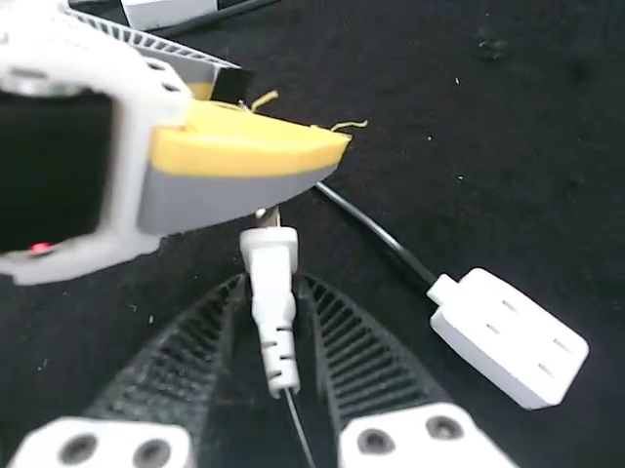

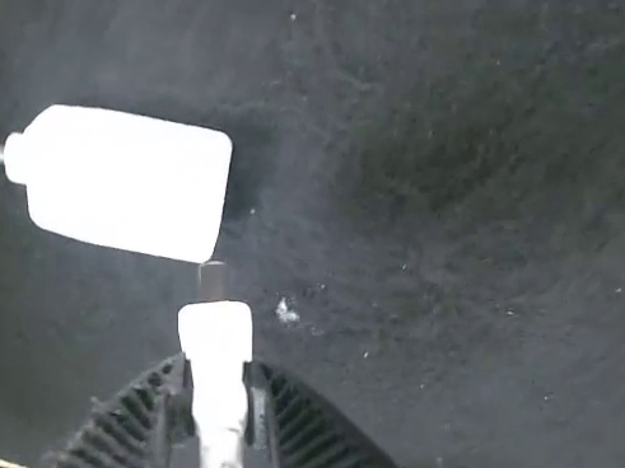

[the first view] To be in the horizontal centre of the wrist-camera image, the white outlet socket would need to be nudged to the left.
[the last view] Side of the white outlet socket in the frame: left.
